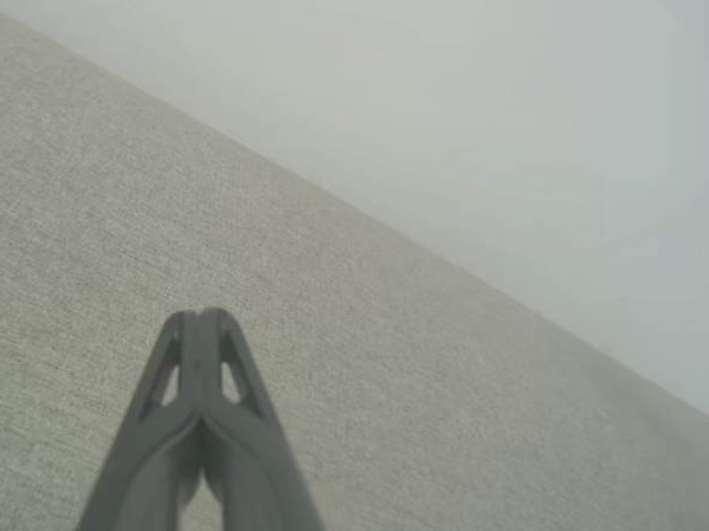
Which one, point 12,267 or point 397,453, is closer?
point 12,267

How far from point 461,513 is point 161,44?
0.51 metres

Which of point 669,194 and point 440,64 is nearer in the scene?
point 440,64

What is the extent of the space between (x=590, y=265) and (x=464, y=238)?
0.15m

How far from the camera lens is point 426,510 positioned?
265 mm

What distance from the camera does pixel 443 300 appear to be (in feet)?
1.44

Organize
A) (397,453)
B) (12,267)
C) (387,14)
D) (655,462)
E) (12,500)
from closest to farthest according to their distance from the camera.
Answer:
(12,500) < (12,267) < (397,453) < (655,462) < (387,14)

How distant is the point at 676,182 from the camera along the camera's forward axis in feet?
2.27

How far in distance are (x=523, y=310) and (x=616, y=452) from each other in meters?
0.14

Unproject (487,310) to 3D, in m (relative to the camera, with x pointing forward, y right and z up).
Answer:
(0.474, 0.097, -0.034)

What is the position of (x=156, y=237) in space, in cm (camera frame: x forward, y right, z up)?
(28.5, -10.1, 1.5)

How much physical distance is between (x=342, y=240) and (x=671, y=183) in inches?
17.36

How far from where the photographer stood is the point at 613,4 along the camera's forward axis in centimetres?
58.3

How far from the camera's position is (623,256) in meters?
0.74

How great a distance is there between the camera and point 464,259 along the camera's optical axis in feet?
2.39

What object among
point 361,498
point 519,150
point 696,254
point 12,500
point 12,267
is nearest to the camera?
point 12,500

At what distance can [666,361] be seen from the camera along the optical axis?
83.9 centimetres

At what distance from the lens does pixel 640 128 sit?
2.142 ft

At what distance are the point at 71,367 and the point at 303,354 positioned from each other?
11.8 centimetres

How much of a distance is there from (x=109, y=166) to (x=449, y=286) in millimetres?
268

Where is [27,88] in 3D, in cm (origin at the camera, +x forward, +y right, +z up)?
(32.1, -19.5, 10.9)

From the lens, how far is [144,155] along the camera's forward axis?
34.1cm
